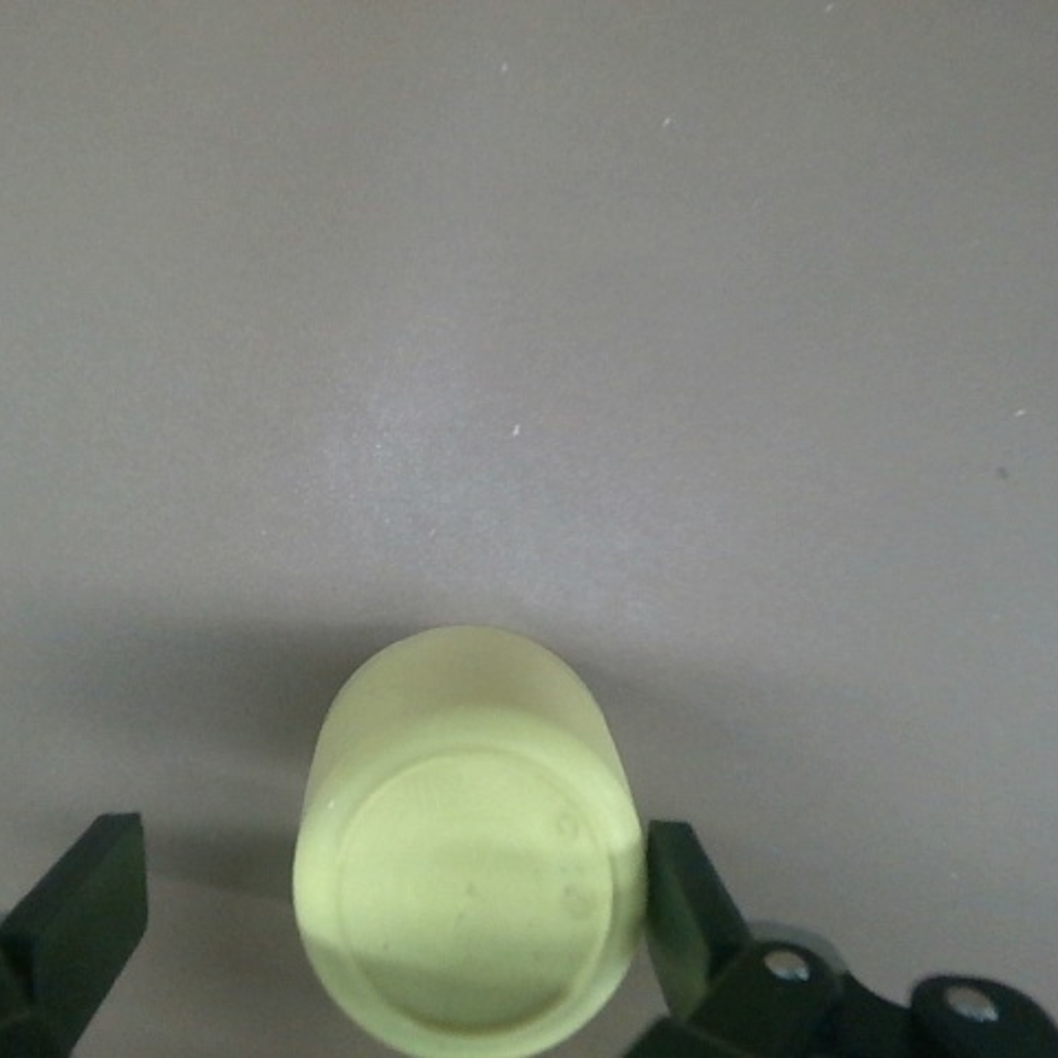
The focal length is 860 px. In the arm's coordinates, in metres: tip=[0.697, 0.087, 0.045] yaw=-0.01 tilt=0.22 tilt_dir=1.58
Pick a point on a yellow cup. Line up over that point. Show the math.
Yellow cup: pixel (468, 858)
Spot straight below the gripper: (403, 842)
Offset right in the image ≈ 0.012 m
Offset up in the image ≈ 0.005 m
Image right, in the arm's axes = (cos(yaw), sin(yaw)) = (cos(-0.01), sin(-0.01)) = (1.000, -0.010)
Image up, in the arm's axes = (-sin(yaw), cos(yaw)) = (0.010, 1.000)
Move = offset right · image right + offset up · image up = 0.012 · (1.000, -0.010) + 0.005 · (0.010, 1.000) = (0.012, 0.005) m
Target = tip + move = (0.697, 0.087) + (0.012, 0.005) = (0.709, 0.092) m
Length of the move = √(0.012² + 0.005²) = 0.013 m
Lined up before the move (within 0.02 m)? 0.013 < 0.02, so yes
